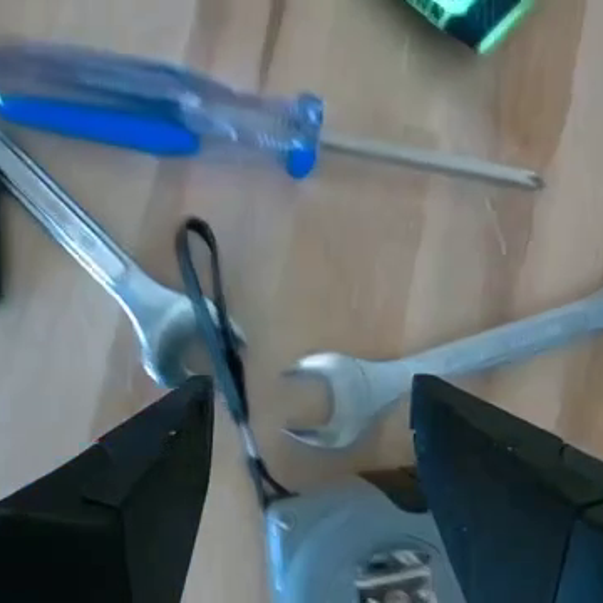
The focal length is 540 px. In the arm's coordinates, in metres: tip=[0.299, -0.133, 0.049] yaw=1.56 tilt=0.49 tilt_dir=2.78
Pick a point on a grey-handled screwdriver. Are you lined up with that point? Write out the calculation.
Grey-handled screwdriver: pixel (116, 99)
Spot straight below the gripper: (271, 389)
Offset right in the picture ≈ -0.046 m
Offset up in the picture ≈ 0.078 m
Picture right, in the arm's axes = (cos(yaw), sin(yaw)) = (cos(1.56), sin(1.56)) = (0.011, 1.000)
Picture up, in the arm's axes = (-sin(yaw), cos(yaw)) = (-1.000, 0.011)
Move = offset right * picture right + offset up * picture up = -0.046 * (0.011, 1.000) + 0.078 * (-1.000, 0.011) = (-0.079, -0.045) m
Goal = tip + move = (0.299, -0.133) + (-0.079, -0.045) = (0.220, -0.178) m
Length of the move = sqrt((-0.079)^2 + (-0.045)^2) = 0.091 m
Lined up (within 0.02 m)? 0.091 >= 0.02, so no
